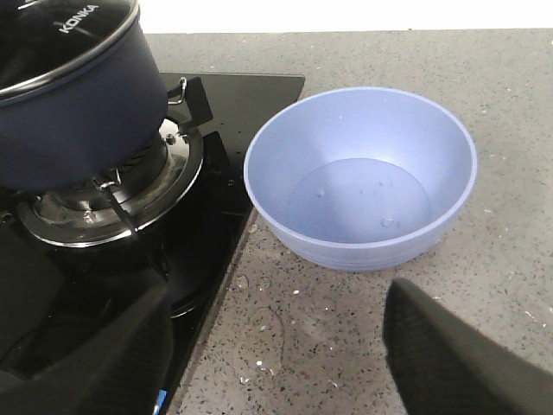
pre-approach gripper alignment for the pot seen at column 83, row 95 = Left 4.8 inches, up 1.5 inches.
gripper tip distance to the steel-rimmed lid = 10.0 inches.
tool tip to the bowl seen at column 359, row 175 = 9.5 inches.
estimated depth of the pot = 10.5 inches.
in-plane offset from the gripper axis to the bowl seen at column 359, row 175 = Right 2.7 inches, down 1.3 inches.
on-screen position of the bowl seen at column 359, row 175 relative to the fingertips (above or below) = Above.
